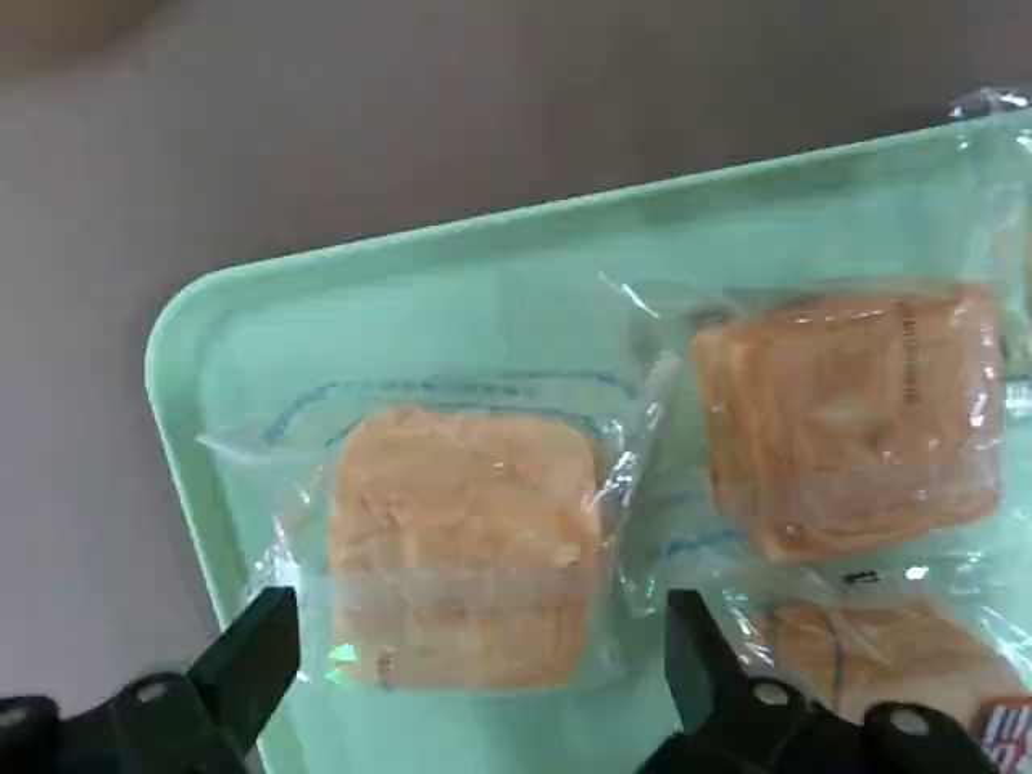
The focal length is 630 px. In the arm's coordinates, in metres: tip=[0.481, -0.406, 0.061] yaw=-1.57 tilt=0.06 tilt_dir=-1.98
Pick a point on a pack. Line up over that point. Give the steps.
Pack: pixel (460, 549)
Going straight down, the gripper lands at: (486, 569)
Gap right in the picture: about -0.008 m
Gap up in the picture: about 0.006 m
Picture right, in the arm's axes = (cos(yaw), sin(yaw)) = (cos(-1.57), sin(-1.57)) = (0.001, -1.000)
Picture up, in the arm's axes = (-sin(yaw), cos(yaw)) = (1.000, 0.001)
Move = gap right * picture right + gap up * picture up = -0.008 * (0.001, -1.000) + 0.006 * (1.000, 0.001) = (0.006, 0.008) m
New position = tip + move = (0.481, -0.406) + (0.006, 0.008) = (0.487, -0.398) m
Length of the move = sqrt(0.006^2 + 0.008^2) = 0.010 m
Already lined up (within 0.02 m)? 0.010 < 0.02, so yes
